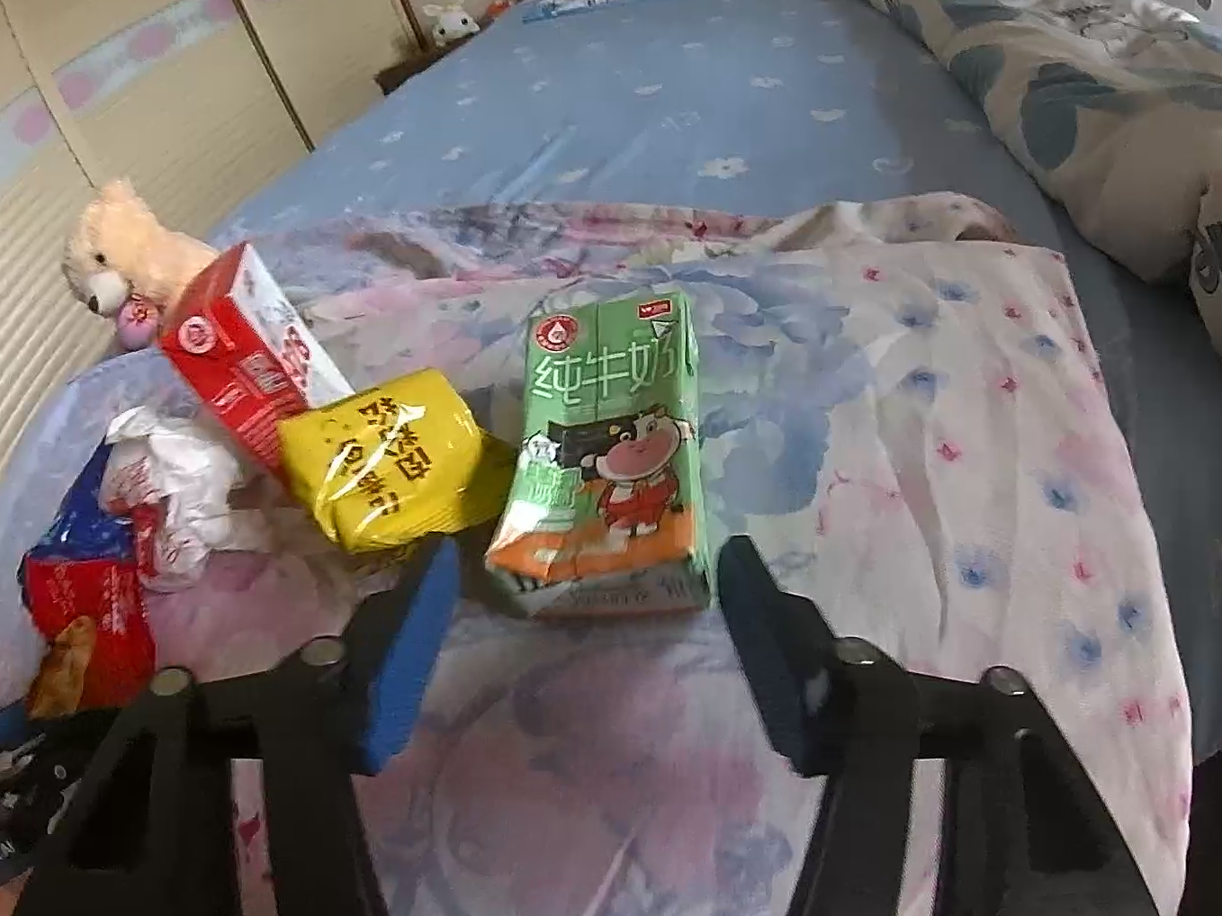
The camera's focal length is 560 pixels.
What's the distance to the teddy bear located at x=119, y=255 from the camera position? Tell me briefly.
Approximately 0.354 m.
How wide is the green milk carton located at x=604, y=524, for grasping purposes? Tell me briefly.
Approximately 0.043 m.
What's the 3D distance the teddy bear located at x=119, y=255 to the yellow packet located at x=393, y=463? Tell me briefly.
About 0.457 m.
